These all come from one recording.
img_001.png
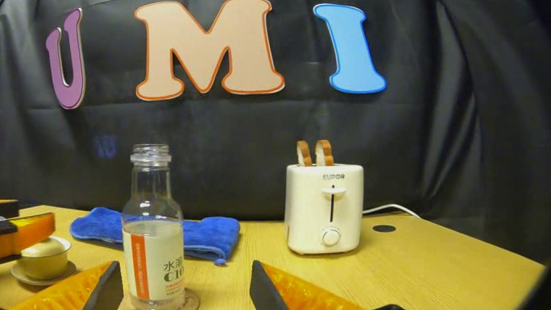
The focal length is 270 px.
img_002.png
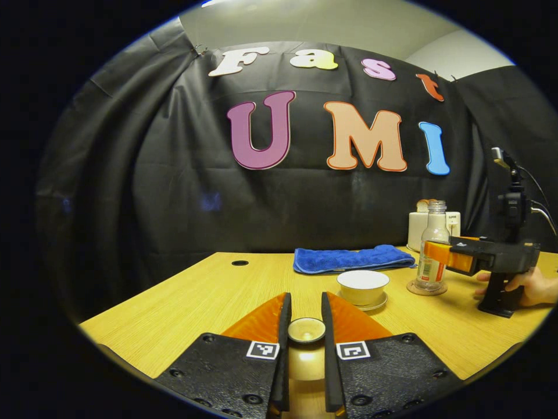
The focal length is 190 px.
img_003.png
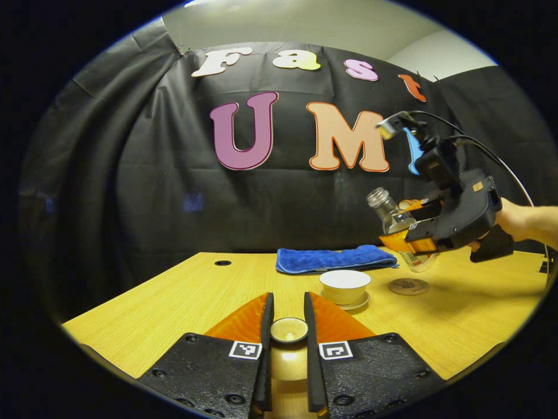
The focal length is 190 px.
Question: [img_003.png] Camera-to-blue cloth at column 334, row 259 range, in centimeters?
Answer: Approximately 44.0 cm

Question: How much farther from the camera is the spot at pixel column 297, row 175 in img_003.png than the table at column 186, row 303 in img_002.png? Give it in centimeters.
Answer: 36.6 cm

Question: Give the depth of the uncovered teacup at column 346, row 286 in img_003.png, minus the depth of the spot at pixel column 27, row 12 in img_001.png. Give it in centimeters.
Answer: -25.4 cm

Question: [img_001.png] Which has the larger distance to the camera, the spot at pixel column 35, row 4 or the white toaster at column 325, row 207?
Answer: The spot at pixel column 35, row 4

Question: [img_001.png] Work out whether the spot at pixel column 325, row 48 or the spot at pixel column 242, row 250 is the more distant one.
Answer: The spot at pixel column 325, row 48

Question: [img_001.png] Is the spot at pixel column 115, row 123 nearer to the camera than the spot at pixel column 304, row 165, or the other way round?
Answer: The spot at pixel column 304, row 165

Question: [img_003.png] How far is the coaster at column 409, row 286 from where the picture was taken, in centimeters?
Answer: Approximately 28.4 cm

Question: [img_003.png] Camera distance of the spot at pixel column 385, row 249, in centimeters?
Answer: Approximately 62.2 cm

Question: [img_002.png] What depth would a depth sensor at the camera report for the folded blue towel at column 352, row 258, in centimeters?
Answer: Approximately 42.8 cm

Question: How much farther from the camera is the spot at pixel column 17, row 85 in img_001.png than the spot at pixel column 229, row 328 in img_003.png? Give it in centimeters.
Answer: 43.4 cm

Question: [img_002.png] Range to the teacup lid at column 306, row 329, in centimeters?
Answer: Approximately 9.2 cm

